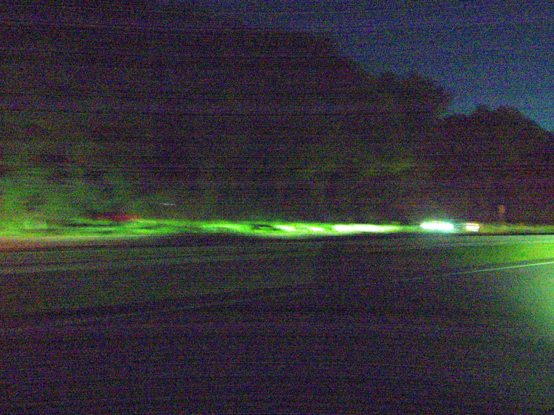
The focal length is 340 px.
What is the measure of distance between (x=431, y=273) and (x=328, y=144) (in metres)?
18.8

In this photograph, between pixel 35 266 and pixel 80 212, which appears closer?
pixel 35 266

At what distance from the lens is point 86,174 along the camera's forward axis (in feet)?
79.2

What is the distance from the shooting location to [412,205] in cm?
3949

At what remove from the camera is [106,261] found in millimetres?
5357

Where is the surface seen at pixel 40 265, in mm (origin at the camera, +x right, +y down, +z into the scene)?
(-3445, 816, 4821)

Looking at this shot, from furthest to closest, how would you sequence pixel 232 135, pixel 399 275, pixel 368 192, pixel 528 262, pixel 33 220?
pixel 368 192, pixel 232 135, pixel 33 220, pixel 528 262, pixel 399 275

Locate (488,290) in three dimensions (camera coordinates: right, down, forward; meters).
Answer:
(4.16, 1.57, 6.88)

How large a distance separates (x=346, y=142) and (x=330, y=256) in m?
18.6

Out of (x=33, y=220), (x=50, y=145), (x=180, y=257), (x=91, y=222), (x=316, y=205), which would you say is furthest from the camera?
(x=316, y=205)

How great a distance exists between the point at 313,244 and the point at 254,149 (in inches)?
841

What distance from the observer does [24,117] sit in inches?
683

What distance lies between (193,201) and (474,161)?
41174 millimetres

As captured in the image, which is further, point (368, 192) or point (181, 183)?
point (368, 192)

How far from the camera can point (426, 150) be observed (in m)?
43.5

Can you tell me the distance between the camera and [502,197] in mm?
48195

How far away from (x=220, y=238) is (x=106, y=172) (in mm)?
25777

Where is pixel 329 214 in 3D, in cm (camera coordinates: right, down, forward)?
(490, 67, 3206)

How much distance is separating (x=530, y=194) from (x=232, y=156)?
49.1 metres

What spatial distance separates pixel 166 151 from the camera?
3793cm

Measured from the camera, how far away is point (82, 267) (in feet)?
16.9

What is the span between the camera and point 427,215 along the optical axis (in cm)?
4110
